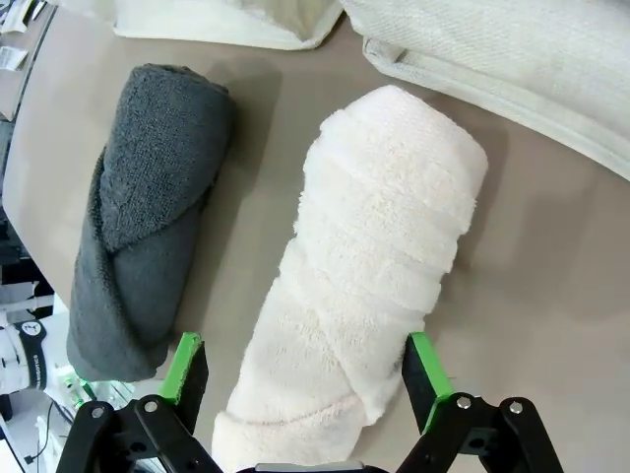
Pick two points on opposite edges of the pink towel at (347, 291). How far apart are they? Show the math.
True size ≈ 6.5 cm
Endpoints: (279, 268), (424, 318)
Apparent size = √((424 - 279)² + (318 - 268)²) = 153 px
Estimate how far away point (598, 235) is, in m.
0.140
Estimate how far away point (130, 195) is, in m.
0.177
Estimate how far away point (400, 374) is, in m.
0.148
